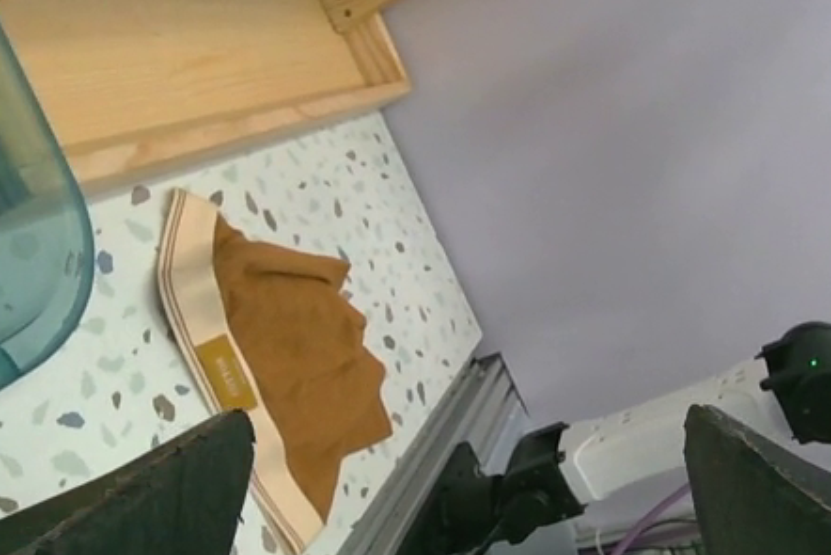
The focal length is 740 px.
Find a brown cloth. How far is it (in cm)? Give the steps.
Location: (299, 333)
Opposite edges: (252, 375), (362, 337)
Size in the image = sqrt((362 - 252)**2 + (375 - 337)**2) = 116 px
True size ~ 8.9 cm
Depth = focal length * true size / size in the image = 740 * 8.9 / 116 = 56.8 cm
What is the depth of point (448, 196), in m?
0.93
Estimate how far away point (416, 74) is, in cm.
89.1
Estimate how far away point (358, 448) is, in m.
0.63
